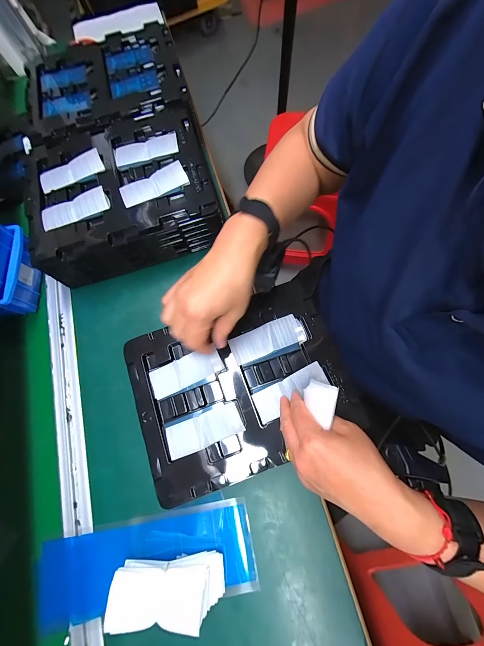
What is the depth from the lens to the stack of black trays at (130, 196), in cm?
43.9
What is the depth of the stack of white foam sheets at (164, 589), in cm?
29.6
